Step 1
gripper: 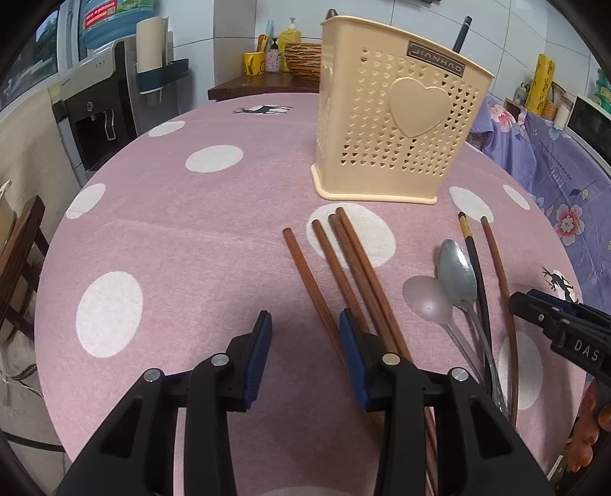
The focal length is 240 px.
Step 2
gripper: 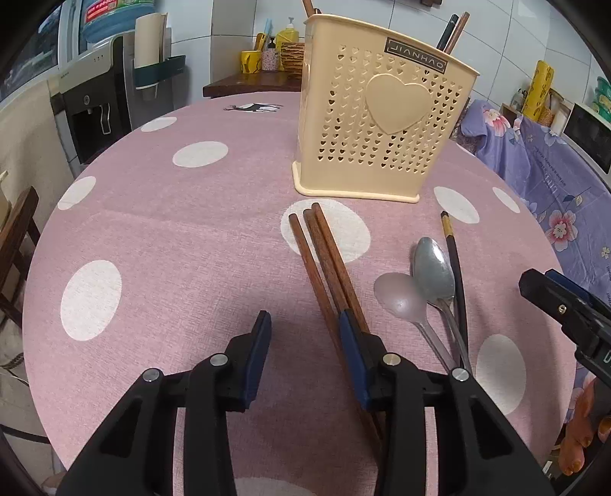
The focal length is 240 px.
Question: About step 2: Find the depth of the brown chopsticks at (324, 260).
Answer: about 15.7 cm

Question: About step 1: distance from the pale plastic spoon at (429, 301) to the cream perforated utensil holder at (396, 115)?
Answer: about 13.8 cm

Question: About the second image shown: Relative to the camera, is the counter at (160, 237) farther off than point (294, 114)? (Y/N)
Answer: N

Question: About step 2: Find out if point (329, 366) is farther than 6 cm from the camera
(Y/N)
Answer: Y

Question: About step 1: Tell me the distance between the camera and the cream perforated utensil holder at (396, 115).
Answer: about 14.2 cm

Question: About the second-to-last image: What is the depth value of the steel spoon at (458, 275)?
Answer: about 14.8 cm

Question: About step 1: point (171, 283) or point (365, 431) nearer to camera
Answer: point (365, 431)

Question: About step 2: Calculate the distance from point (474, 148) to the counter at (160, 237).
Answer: about 84.2 cm

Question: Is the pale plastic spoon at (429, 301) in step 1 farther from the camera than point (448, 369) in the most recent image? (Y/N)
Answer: Y

